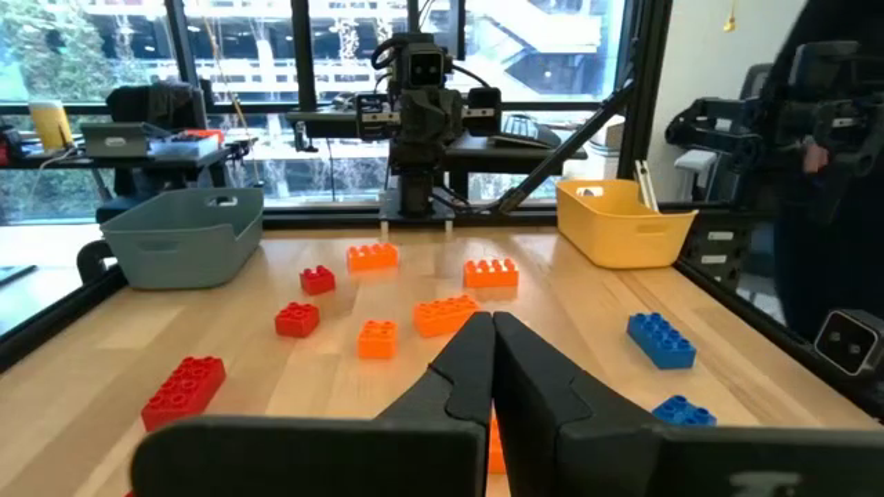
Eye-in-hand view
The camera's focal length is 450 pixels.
1. What is the maximum extent of the blue rectangular plastic block located at <667, 347>?
about 6.5 cm
2. From this vantage point, how far off is the orange square block located at <376, 256>?
about 60.3 cm
3. Compared to 5 cm, is the blue rectangular plastic block located at <667, 347> wider?
no
